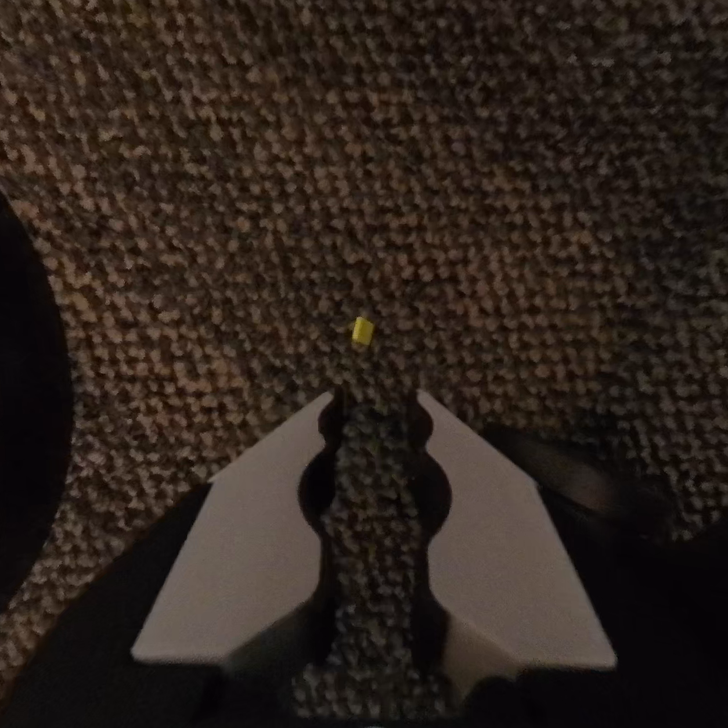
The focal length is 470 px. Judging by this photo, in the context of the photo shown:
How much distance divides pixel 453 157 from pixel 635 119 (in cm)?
6.8

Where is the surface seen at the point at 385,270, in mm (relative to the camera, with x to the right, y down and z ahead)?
(8, -31, 176)

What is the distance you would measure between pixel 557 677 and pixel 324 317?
0.137 metres

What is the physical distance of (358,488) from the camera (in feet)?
0.549

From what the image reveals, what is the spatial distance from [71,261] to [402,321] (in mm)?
117

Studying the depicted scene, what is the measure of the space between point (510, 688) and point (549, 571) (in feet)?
0.073

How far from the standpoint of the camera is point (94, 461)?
16.6cm

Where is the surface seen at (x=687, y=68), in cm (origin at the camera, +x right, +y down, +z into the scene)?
(11.8, -10.4, 18.5)

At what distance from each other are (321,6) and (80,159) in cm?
9.9

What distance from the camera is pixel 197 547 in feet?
0.251

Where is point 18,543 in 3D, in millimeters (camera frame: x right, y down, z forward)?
(-116, 62, 154)

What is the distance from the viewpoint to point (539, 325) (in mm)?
175

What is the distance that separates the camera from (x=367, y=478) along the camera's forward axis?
0.168 m

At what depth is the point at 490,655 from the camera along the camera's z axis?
6.0 centimetres

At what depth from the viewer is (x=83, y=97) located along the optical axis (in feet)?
0.586

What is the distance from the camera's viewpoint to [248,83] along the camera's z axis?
0.593 feet

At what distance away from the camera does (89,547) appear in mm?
163

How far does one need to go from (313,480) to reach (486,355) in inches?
3.89
